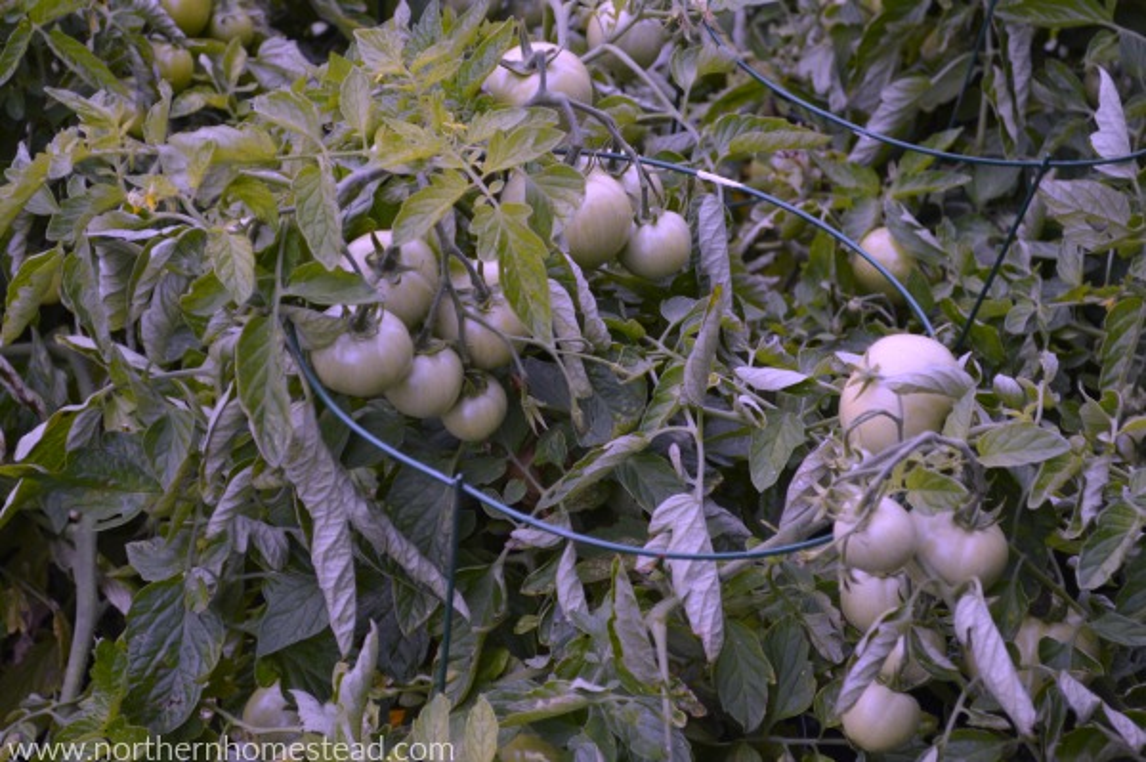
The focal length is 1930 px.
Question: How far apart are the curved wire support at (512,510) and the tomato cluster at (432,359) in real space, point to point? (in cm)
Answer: approximately 9.8 cm

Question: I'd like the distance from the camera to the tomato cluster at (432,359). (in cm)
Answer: approximately 110.8 cm

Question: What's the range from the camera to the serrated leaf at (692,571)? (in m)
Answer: approximately 1.075 m

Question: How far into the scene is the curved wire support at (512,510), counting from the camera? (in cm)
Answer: approximately 110.4 cm

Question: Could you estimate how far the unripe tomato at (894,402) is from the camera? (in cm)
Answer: approximately 110.2 cm

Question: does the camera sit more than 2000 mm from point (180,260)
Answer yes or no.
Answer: no

